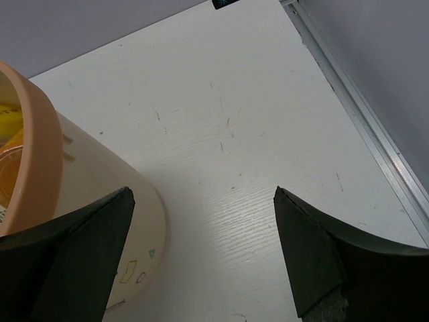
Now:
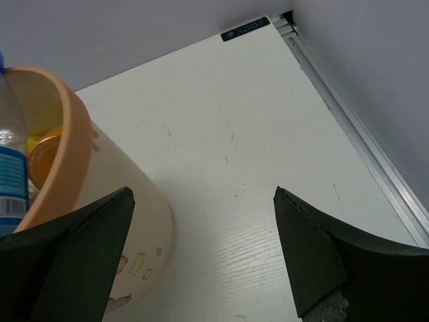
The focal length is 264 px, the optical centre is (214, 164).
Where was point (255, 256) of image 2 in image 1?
[253, 252]
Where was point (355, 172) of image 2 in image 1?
[360, 161]
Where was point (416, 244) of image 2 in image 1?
[422, 240]
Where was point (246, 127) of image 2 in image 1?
[242, 110]
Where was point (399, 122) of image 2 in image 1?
[410, 106]
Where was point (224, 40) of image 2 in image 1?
[216, 8]
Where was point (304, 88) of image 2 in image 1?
[306, 65]
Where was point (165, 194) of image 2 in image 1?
[156, 186]
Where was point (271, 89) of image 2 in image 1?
[269, 66]
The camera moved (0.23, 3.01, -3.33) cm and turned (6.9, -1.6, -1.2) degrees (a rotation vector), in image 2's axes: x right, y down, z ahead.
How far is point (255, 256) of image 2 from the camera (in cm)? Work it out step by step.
Match in image 1: (253, 252)
Lens distortion: small
Without the rotation = (253, 252) rotated by (-6.9, 1.6, 1.2) degrees = (260, 290)
Shift in y = 290 - 256 = 34 px
Pixels from centre = 290 - 164 = 126 px
Depth = (focal length · move down - pixels from centre · move ahead) / shift = (264 · 3.01 - 126 · (-3.33)) / 34 = (794.64 - (-419.58)) / 34 = 1214.22 / 34 = 35.7 cm
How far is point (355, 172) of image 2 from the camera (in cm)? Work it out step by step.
Match in image 1: (360, 161)
Lens distortion: small
Without the rotation = (360, 161) rotated by (-6.9, 1.6, 1.2) degrees = (371, 196)
Shift in y = 196 - 172 = 24 px
Pixels from centre = 196 - 164 = 32 px
Depth = (focal length · move down - pixels from centre · move ahead) / shift = (264 · 3.01 - 32 · (-3.33)) / 24 = (794.64 - (-106.56)) / 24 = 901.2 / 24 = 37.6 cm
